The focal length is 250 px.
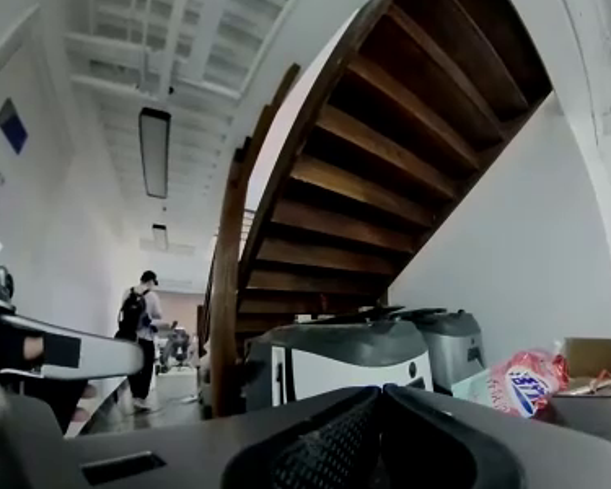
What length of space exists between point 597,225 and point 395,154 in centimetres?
140.9

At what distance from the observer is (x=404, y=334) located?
0.800 m

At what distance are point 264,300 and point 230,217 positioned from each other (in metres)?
0.736

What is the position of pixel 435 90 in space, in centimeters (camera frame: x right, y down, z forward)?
(70.1, -92.7, 119.3)

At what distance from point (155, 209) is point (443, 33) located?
4246 mm

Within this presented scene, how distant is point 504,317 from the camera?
1316 mm

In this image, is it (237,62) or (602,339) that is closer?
(602,339)

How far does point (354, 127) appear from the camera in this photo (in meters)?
1.286

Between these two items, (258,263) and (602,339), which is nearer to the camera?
(602,339)

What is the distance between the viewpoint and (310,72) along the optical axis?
1383 mm

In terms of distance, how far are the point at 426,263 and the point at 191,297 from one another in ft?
19.391

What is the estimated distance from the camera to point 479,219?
157.5 centimetres

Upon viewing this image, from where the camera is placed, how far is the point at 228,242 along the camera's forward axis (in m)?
1.943

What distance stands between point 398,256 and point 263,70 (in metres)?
1.804

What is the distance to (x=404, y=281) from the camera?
2163 millimetres

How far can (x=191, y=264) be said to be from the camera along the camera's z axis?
5.893 meters

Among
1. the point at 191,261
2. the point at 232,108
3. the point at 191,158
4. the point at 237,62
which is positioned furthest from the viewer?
the point at 191,261

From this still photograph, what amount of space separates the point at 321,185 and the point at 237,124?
1098mm

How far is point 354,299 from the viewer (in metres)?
2.493

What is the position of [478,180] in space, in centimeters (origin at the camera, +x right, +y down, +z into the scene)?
(132.1, -54.0, 161.1)

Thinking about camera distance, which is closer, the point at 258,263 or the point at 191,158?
the point at 258,263

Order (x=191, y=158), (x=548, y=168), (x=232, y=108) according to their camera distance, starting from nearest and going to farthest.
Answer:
(x=548, y=168) < (x=232, y=108) < (x=191, y=158)

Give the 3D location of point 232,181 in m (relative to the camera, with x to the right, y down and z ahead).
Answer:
(-0.615, -0.513, 2.099)
